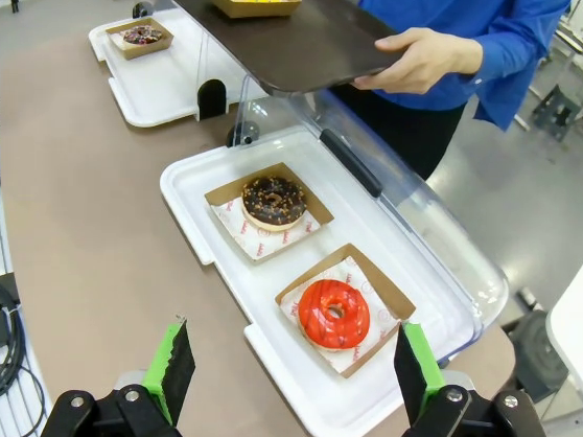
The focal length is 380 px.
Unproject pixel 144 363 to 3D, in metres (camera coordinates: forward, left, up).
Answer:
(0.402, 0.174, -0.171)

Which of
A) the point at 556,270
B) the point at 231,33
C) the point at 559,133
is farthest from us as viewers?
the point at 559,133

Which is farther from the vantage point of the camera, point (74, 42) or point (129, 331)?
point (74, 42)

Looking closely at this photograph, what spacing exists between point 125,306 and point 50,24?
322.3 centimetres

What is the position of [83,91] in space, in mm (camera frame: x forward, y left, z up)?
(668, 428, 264)

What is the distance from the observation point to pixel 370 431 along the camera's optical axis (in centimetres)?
39.5

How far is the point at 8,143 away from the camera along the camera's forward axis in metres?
0.559

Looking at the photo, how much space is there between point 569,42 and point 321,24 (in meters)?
2.801

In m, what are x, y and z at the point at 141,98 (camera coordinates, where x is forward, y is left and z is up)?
(0.668, 0.289, 0.233)

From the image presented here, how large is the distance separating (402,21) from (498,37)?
18.7 centimetres

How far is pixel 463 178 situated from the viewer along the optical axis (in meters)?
2.165

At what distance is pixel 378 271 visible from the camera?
0.497 m

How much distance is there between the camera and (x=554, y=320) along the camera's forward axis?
1.838 ft

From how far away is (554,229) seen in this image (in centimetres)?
208.9

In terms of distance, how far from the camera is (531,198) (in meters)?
2.219

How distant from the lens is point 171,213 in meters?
0.534

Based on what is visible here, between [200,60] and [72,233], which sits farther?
[200,60]

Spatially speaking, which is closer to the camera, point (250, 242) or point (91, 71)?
point (250, 242)

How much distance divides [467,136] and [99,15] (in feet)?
10.107

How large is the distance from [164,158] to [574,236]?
103.98 inches

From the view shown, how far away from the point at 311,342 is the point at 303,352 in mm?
17

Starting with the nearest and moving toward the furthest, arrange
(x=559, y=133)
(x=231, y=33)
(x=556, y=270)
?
(x=231, y=33) → (x=556, y=270) → (x=559, y=133)

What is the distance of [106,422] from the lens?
8.2cm
